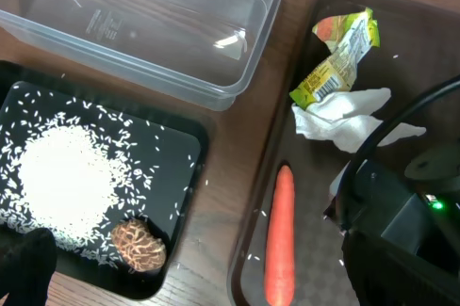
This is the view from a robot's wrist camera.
<question>If this photo were turned upside down, which would then appear lower in it: the orange carrot or the white tissue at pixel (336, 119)?</question>
<answer>The white tissue.</answer>
<question>If this image were a map with north pointing up, which of the orange carrot or the white tissue would lie further north?</question>
<answer>The white tissue.</answer>
<question>Suppose the image is cut in two down the middle and only the left piece is saved. Is the white tissue in the saved piece?</question>
<answer>No.</answer>
<question>To slide the black tray at pixel (136, 286) toward the centre of the photo, which side of it should I push, right or left?</question>
<answer>Left.</answer>
